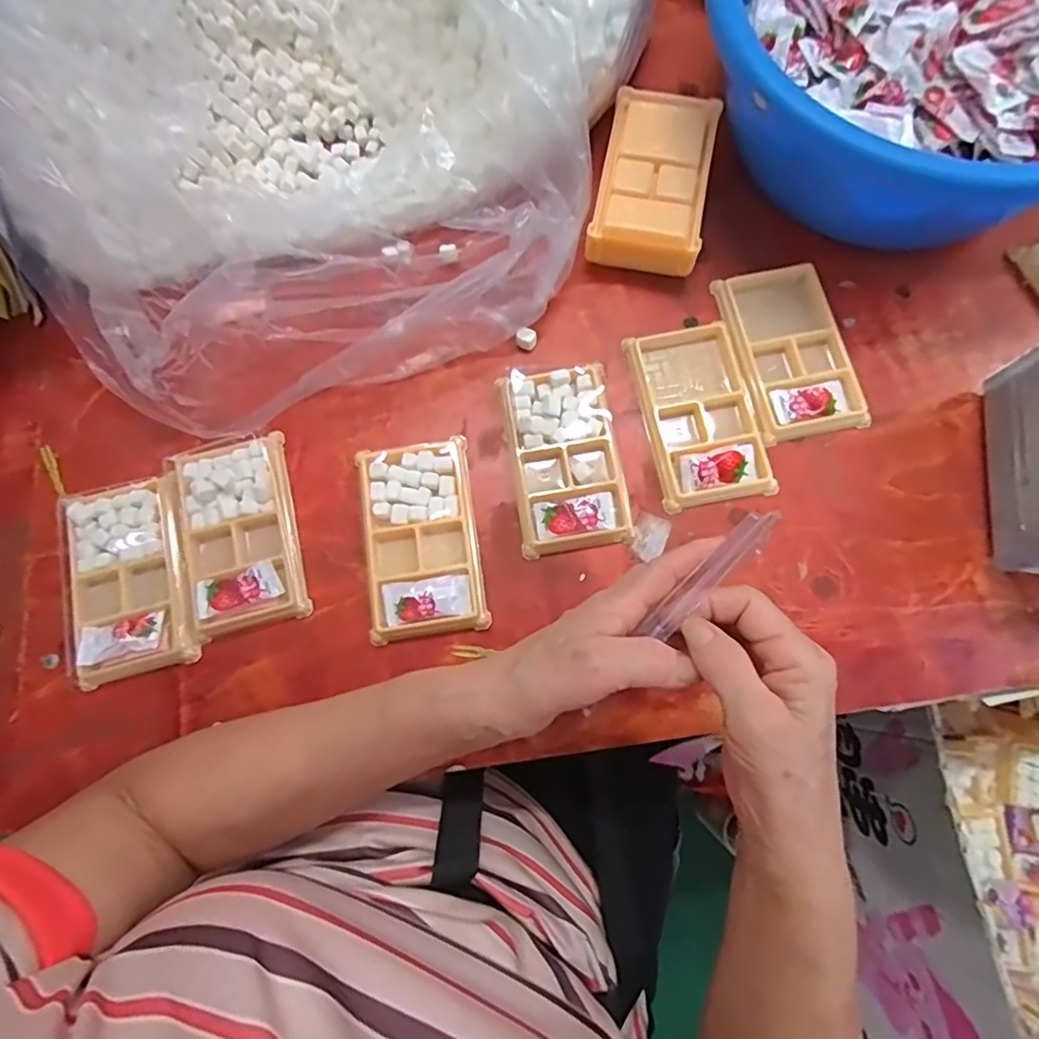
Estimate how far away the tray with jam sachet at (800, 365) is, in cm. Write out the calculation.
Edges: (761, 271), (820, 433)
Actual size ≈ 12.8 cm
Size in the image = sqrt((820 - 761)^2 + (433 - 271)^2) = 172 px
Focal length ≈ 570 px
Depth = focal length * actual size / size in the image = 570 * 12.8 / 172 = 42.4 cm
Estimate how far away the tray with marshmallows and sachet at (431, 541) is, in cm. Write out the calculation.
Edges: (405, 446), (431, 634)
Actual size ≈ 13.4 cm
Size in the image = sqrt((431 - 405)^2 + (634 - 446)^2) = 190 px
Depth = focal length * actual size / size in the image = 570 * 13.4 / 190 = 40.2 cm
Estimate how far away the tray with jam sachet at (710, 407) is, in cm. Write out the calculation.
Edges: (677, 330), (720, 502)
Actual size ≈ 12.9 cm
Size in the image = sqrt((720 - 677)^2 + (502 - 330)^2) = 177 px
Depth = focal length * actual size / size in the image = 570 * 12.9 / 177 = 41.5 cm
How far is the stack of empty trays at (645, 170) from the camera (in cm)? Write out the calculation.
Edges: (663, 92), (637, 270)
Actual size ≈ 14.3 cm
Size in the image = sqrt((663 - 637)^2 + (270 - 92)^2) = 180 px
Depth = focal length * actual size / size in the image = 570 * 14.3 / 180 = 45.3 cm
